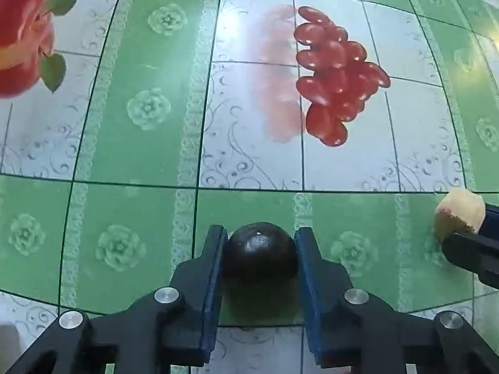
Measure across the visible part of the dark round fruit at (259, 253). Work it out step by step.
True size ≈ 2.2 cm
Opposite edges: (259, 222), (259, 282)
Size in the image = 282 - 222 = 60 px
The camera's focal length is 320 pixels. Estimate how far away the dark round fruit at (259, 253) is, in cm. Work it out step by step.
Depth = focal length * true size / size in the image = 320 * 2.2 / 60 = 11.7 cm
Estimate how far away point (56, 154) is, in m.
0.133
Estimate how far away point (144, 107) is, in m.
0.147
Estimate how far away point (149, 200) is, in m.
0.133
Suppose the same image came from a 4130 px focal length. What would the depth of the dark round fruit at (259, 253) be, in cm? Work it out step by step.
Depth = focal length * true size / size in the image = 4130 * 2.2 / 60 = 151.4 cm
